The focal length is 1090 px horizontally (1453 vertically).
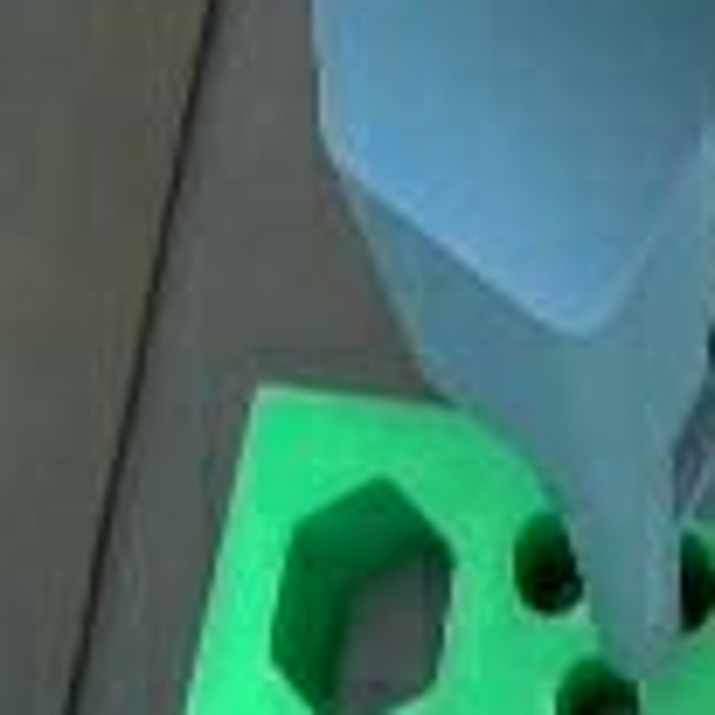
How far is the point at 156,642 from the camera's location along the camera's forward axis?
36.6 centimetres

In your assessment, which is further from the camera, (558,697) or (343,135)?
(558,697)

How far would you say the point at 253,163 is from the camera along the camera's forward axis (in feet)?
1.36

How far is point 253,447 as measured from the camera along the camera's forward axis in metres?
0.32

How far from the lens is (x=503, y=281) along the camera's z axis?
0.12m

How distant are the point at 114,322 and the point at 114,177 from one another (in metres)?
0.04

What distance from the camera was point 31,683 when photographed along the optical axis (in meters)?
0.36

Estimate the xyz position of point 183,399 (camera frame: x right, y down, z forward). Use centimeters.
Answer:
(-5.9, 1.1, 39.2)

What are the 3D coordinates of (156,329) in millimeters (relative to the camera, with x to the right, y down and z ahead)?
(-71, -8, 405)

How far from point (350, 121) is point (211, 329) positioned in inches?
10.81

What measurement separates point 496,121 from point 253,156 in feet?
0.98

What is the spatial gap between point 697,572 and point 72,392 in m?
0.21

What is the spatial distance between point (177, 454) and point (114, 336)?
0.126ft

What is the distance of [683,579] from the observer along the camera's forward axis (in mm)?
286

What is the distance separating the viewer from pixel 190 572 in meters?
0.37

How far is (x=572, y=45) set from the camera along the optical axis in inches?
4.89

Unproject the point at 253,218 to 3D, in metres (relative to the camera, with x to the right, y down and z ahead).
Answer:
(-0.037, -0.038, 0.408)

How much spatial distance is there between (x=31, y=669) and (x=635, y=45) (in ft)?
0.95

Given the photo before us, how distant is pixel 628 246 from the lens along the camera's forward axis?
12.1cm
